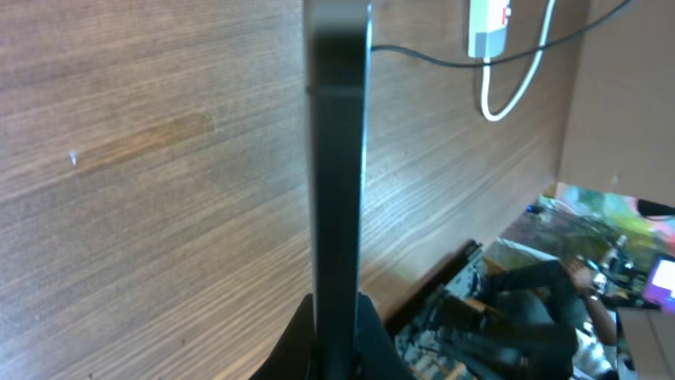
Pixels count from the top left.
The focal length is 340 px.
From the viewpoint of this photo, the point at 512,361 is 40.5 centimetres away.
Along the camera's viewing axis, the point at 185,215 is 25.5 centimetres out.
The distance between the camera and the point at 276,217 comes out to 31.1 centimetres.
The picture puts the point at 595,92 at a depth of 68.4 centimetres.
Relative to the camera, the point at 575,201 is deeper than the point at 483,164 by 154.8 centimetres.
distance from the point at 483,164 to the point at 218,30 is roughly 45.1 centimetres
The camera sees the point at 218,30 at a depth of 23.3 centimetres.
